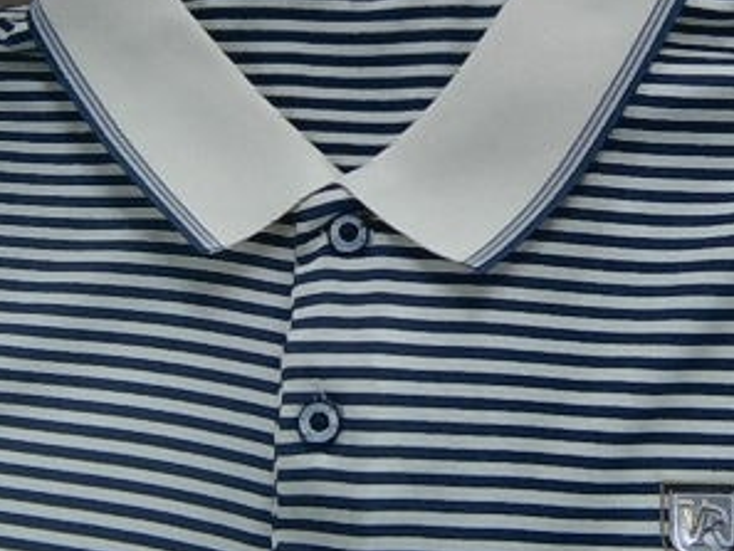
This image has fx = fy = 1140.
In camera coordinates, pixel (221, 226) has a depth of 298mm.
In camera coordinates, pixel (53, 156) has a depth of 328mm.
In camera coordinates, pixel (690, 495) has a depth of 276mm.
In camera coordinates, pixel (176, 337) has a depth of 312mm.
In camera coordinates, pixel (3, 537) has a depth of 313mm.
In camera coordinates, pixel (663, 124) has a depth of 287mm.
